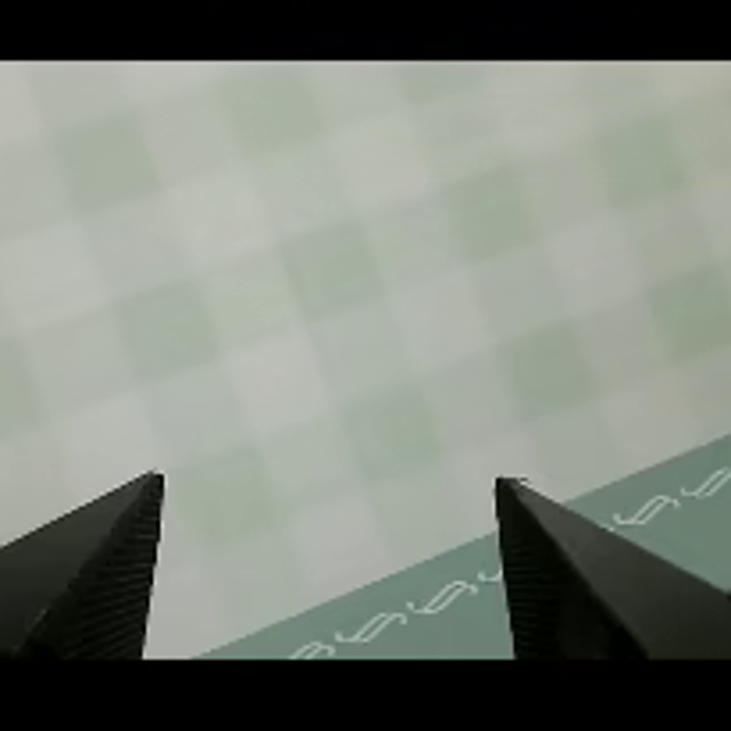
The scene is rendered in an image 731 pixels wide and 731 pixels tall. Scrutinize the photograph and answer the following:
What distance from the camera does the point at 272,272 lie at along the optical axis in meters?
0.38

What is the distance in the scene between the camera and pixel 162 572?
0.36 meters

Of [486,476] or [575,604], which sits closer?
[575,604]

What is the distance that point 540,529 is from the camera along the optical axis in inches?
4.16

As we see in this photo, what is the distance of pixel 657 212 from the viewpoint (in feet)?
1.37

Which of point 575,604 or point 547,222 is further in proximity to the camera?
point 547,222

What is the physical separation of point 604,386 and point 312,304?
143 mm

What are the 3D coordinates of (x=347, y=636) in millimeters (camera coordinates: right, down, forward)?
(-8, 120, 376)

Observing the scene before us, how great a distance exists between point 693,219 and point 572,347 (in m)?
0.09

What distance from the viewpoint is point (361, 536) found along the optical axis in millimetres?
381

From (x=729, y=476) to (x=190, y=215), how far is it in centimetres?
28.0

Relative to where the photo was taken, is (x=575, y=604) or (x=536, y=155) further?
(x=536, y=155)

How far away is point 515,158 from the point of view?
0.41 meters

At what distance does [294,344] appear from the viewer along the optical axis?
1.250ft

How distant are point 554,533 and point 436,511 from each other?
289 mm

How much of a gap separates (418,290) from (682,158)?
0.485 ft

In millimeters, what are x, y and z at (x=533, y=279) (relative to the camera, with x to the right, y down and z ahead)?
(78, -40, 403)

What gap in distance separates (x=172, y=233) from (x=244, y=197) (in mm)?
35

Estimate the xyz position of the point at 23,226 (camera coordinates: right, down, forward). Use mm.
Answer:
(-147, -60, 364)

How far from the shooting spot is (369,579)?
380 millimetres

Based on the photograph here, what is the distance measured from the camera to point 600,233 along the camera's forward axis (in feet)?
1.35
